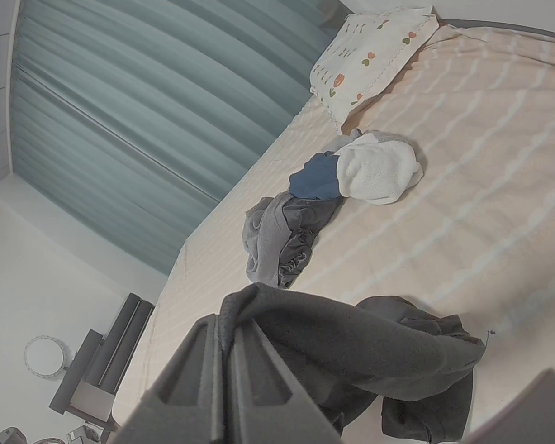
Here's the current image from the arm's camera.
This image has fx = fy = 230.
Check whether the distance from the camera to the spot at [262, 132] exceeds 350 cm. No.
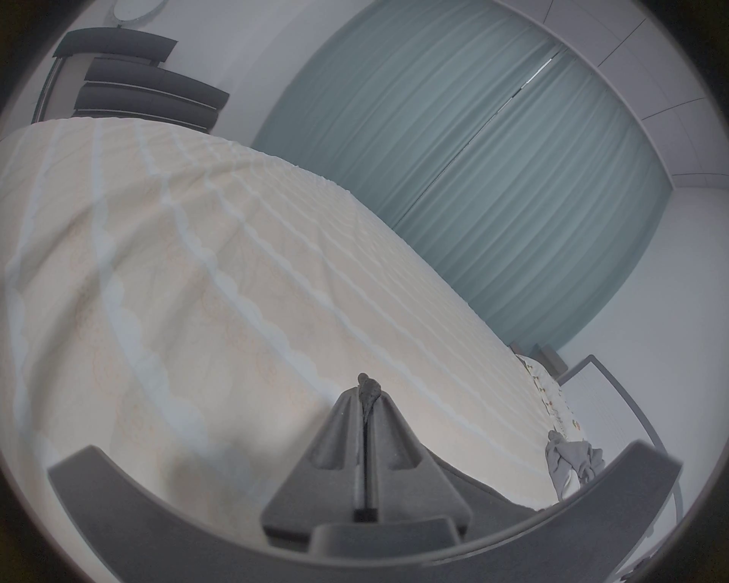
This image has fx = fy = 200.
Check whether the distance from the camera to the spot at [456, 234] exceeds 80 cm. Yes.
